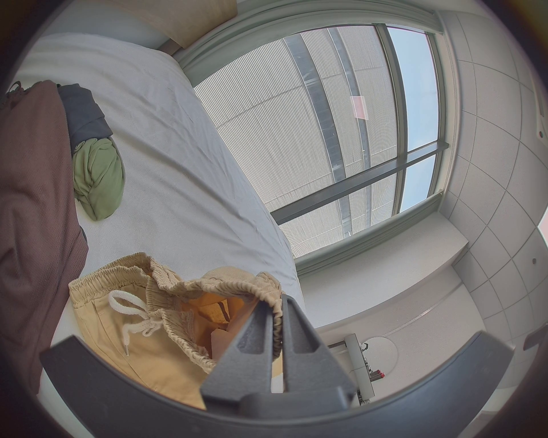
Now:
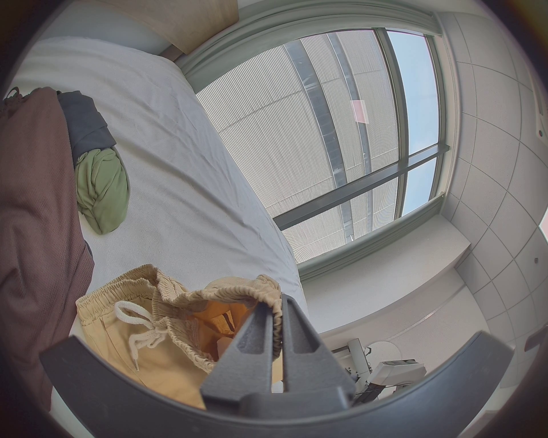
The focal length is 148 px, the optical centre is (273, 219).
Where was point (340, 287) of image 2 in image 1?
[338, 282]
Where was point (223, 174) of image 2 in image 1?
[220, 167]
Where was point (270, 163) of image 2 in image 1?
[267, 157]
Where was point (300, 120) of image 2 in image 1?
[299, 114]
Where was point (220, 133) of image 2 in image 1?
[219, 127]
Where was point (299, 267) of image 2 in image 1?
[296, 262]
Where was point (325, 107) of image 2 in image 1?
[323, 101]
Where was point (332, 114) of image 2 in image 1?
[330, 108]
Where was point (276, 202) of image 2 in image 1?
[275, 198]
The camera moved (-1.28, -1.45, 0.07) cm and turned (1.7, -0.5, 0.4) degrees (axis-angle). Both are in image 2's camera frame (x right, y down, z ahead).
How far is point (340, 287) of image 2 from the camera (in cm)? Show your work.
Same point in image 1: (338, 282)
Lens distortion: too large to triangulate
Depth ≈ 178.8 cm
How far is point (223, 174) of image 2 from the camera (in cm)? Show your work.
Same point in image 1: (220, 167)
Lens distortion: small
Corrected for the turn = (220, 167) rotated by (-1.7, 0.5, -0.4) degrees = (222, 172)
Disparity in y = 172 - 174 = -2 px, too small to triangulate
Depth ≈ 69.3 cm
